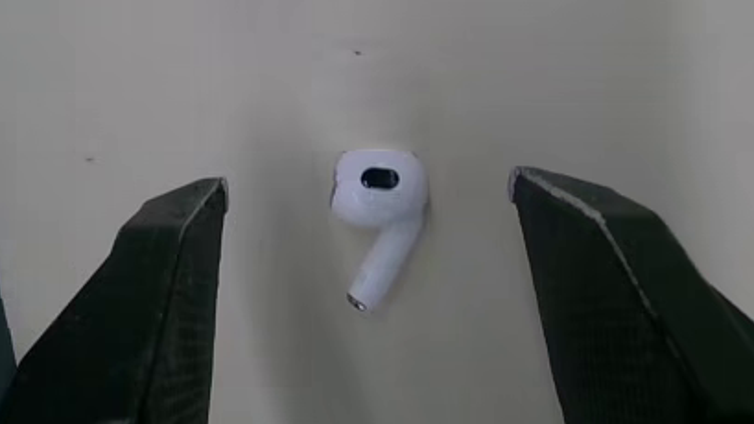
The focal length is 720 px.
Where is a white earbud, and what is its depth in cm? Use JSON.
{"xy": [378, 194], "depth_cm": 13.1}
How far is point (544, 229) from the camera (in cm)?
9.3
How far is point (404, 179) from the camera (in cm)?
13.3
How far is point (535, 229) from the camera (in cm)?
9.9
